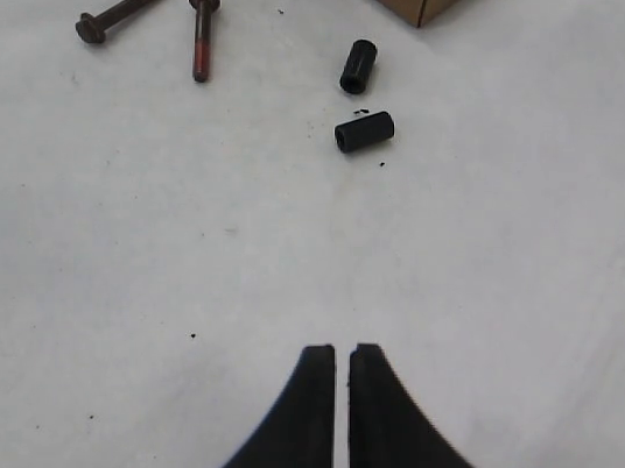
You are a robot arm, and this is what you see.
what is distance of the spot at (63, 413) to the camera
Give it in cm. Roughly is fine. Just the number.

28

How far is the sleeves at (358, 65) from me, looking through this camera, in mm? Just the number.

367

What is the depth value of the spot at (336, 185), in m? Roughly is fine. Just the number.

0.34

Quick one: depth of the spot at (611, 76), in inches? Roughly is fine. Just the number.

16

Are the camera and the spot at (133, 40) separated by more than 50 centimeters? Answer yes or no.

No.

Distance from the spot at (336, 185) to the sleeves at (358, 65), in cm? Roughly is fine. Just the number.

9

